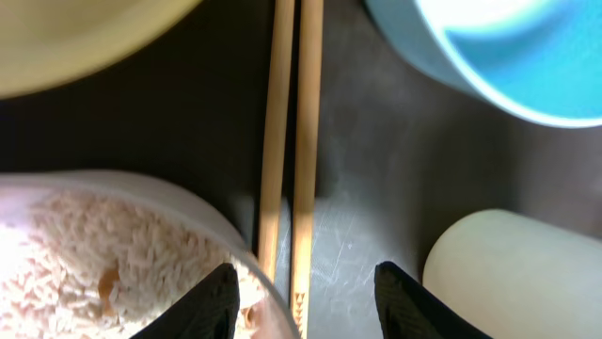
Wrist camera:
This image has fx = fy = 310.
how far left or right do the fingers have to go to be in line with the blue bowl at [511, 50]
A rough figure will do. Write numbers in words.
Right: seven centimetres

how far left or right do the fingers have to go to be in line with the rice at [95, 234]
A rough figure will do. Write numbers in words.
Left: six centimetres

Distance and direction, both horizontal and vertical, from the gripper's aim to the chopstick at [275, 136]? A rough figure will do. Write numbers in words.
Left: one centimetre / up: four centimetres

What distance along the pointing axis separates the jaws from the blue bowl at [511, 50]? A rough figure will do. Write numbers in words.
Four centimetres

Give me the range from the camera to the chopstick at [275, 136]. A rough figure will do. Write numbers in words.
Ten centimetres

